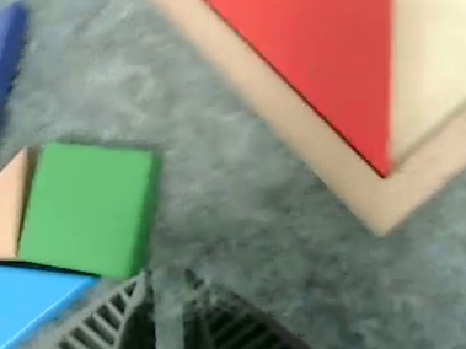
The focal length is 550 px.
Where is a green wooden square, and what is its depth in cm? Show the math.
Position in the image: (92, 198)
Edges: (78, 270), (101, 148)
Size in pixels = √((101 - 78)² + (270 - 148)²) = 124 px
True size ≈ 3.4 cm
Distance from the camera = focal length · true size / size in pixels = 550 · 3.4 / 124 = 15.1 cm
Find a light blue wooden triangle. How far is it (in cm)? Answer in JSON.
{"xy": [10, 300], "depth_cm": 15.3}
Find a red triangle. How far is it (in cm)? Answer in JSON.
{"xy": [309, 1], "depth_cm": 15.5}
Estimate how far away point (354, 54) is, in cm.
14.9
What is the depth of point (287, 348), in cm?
10.0
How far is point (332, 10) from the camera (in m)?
0.153
